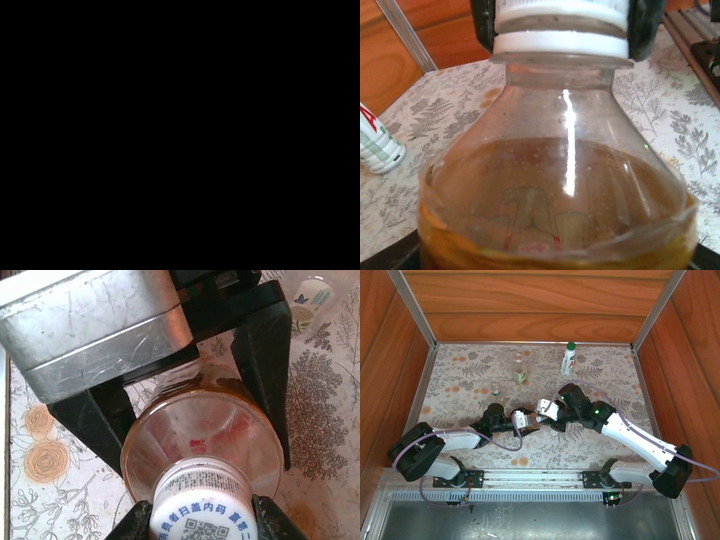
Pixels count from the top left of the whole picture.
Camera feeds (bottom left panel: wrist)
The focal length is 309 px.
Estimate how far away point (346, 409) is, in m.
0.330
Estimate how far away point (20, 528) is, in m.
0.261
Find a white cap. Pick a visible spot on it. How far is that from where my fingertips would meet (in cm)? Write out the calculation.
Where the fingertips would meet: pixel (201, 513), depth ≈ 9.6 cm
White cap: pixel (203, 534), depth ≈ 8.0 cm
Forward = object depth - fingertip depth = 8.0 - 9.6 = -1.6 cm
Right of the fingertips ≈ 0.0 cm
Down from the fingertips ≈ 0.0 cm
Total distance = √(forward² + right² + down²) = √((-1.6)² + 0.0² + 0.0²) = 1.6 cm
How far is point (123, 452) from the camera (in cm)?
12.6
